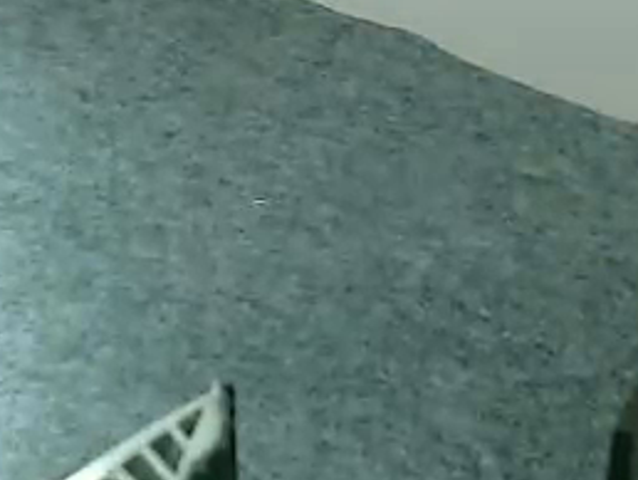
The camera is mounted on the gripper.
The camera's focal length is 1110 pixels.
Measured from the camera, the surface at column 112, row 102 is 51.3 centimeters away.
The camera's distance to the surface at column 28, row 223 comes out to 45.0 centimeters.
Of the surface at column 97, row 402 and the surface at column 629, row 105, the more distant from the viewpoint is the surface at column 629, row 105.
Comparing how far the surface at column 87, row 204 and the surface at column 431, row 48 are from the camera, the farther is the surface at column 431, row 48.
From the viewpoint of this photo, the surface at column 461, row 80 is 56.7 centimeters away.
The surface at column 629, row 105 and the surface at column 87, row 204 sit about 29.6 centimeters from each other.
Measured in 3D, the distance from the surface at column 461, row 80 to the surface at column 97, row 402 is 26.5 centimeters.
